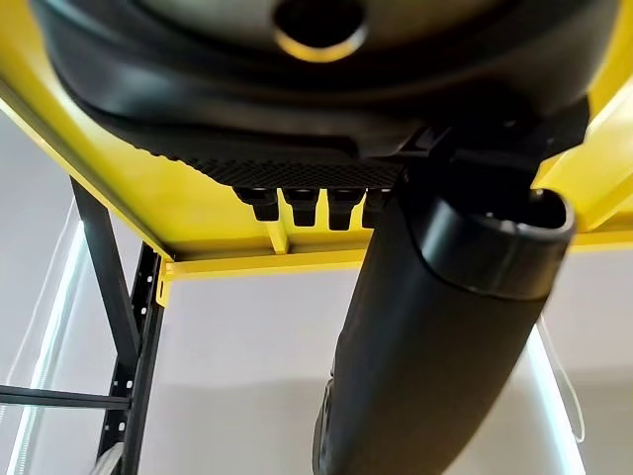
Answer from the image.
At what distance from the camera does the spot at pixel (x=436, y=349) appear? Approximately 7.1 centimetres.
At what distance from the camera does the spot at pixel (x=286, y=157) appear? Approximately 6.4 centimetres.
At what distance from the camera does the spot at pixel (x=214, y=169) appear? Approximately 7.5 centimetres.
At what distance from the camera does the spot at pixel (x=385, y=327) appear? Approximately 7.7 centimetres.
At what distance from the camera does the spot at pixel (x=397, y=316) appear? Approximately 7.4 centimetres.
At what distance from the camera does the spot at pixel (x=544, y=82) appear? Approximately 5.3 centimetres.
